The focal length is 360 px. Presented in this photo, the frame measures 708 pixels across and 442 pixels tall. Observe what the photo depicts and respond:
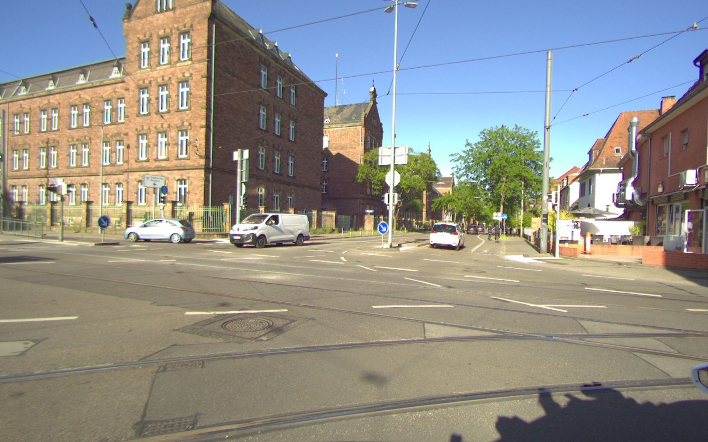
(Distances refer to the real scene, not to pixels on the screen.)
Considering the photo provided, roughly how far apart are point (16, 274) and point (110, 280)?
263 centimetres

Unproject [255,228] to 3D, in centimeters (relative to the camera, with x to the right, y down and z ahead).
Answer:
(-544, 25, 1960)

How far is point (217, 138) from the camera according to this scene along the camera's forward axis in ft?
98.6

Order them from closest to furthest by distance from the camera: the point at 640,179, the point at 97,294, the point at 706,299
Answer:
the point at 97,294, the point at 706,299, the point at 640,179

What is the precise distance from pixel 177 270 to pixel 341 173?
5240 cm

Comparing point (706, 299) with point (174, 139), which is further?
point (174, 139)

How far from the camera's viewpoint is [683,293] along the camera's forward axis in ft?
28.6

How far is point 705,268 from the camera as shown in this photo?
512 inches

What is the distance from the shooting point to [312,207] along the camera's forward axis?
45.3 metres

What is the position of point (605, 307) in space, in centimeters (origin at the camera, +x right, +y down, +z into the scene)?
(464, 149, 677)

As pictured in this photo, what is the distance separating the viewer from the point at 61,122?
37.3m

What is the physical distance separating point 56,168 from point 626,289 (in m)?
47.8

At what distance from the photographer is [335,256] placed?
15.1 metres

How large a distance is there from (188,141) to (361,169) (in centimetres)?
3095

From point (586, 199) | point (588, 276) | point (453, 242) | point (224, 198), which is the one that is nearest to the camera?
point (588, 276)

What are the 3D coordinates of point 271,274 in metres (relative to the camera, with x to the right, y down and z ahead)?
(-2.32, 1.33, 9.92)

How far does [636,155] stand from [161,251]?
29.2 metres

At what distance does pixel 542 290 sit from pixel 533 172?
44.9 metres

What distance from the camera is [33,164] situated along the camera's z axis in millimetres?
39115

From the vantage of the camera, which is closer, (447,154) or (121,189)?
(121,189)

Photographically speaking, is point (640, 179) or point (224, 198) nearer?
point (640, 179)

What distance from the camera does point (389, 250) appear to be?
1867cm

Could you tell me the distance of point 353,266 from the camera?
1200cm
